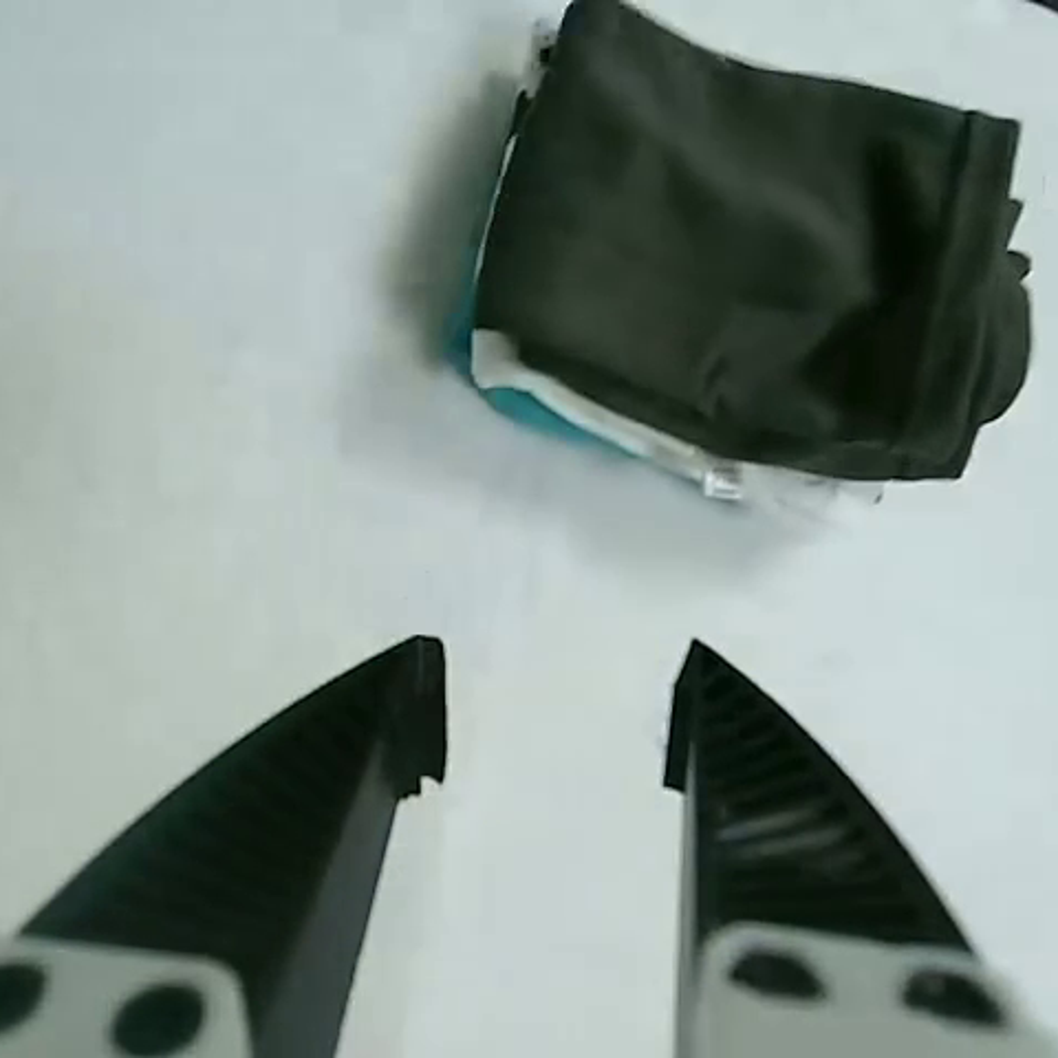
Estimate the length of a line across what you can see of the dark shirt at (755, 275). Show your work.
Actual size ~ 17.6 cm
Opposite edges: (494, 195), (1029, 360)
Apparent size = sqrt((1029 - 494)**2 + (360 - 195)**2) = 560 px
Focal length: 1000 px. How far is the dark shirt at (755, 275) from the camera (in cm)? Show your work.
Distance = focal length * actual size / apparent size = 1000 * 17.6 / 560 = 31.4 cm
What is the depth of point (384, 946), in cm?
31.1
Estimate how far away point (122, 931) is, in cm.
8.2
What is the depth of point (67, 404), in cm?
31.6
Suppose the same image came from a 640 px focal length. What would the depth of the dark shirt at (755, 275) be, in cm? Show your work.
Distance = focal length * actual size / apparent size = 640 * 17.6 / 560 = 20.1 cm
